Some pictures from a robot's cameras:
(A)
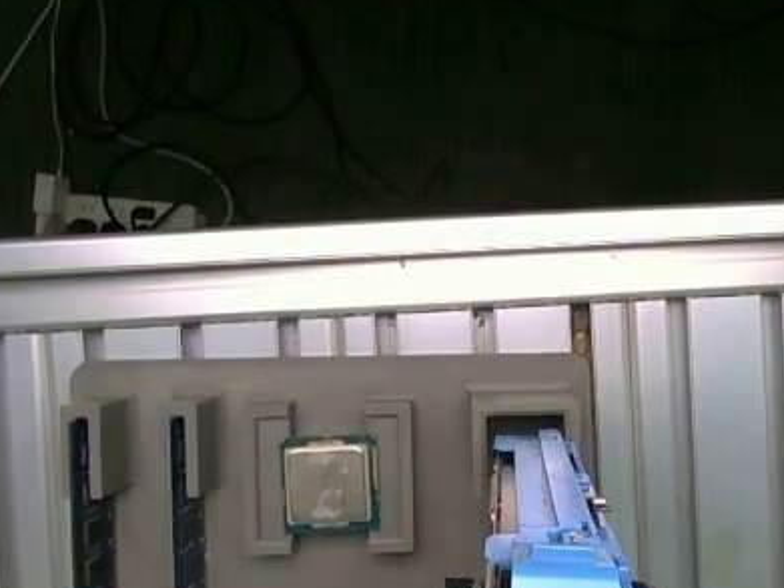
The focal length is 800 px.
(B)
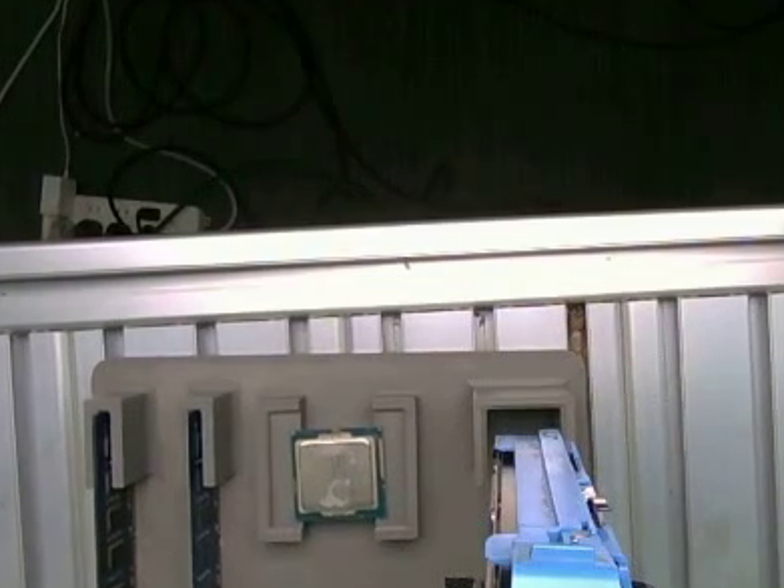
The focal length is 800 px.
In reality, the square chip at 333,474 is 36 mm wide.
